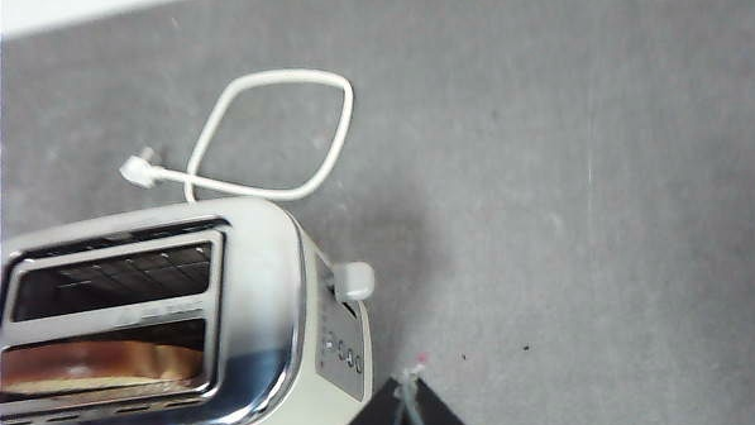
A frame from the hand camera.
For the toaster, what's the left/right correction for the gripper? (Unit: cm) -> I'd say 14.1 centimeters left.
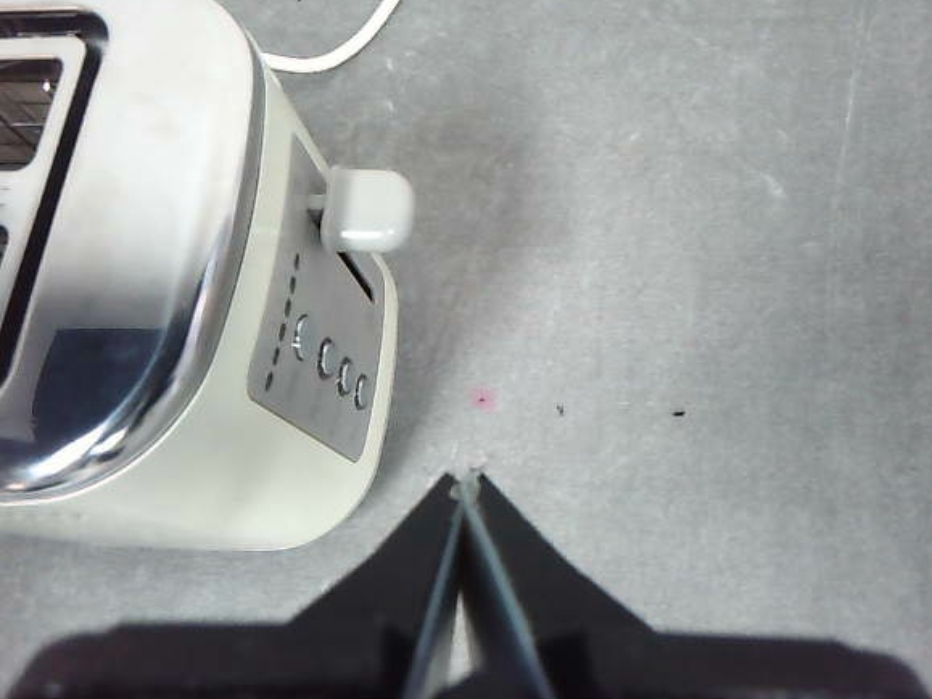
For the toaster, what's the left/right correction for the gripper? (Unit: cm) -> I'd say 7.4 centimeters left.
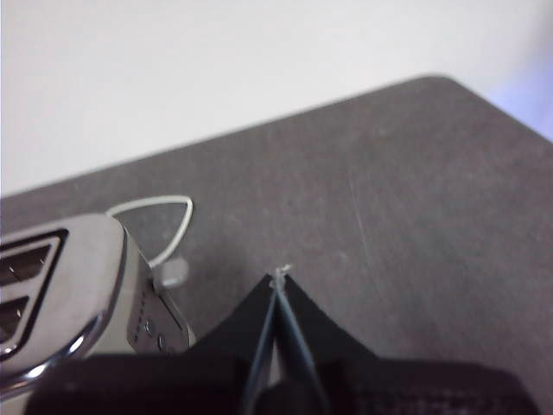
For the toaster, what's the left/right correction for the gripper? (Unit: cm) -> I'd say 13.0 centimeters left.
